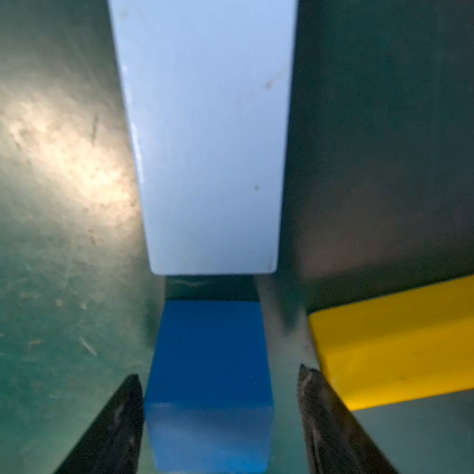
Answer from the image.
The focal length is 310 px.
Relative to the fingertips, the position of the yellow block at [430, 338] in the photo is higher.
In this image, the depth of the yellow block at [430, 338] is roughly 8.1 centimeters.
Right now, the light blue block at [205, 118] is 8.0 centimeters from the gripper tips.
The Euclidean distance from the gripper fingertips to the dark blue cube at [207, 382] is 2.8 centimeters.
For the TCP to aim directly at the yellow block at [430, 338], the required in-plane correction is 5.2 centimeters to the right and 2.8 centimeters up.
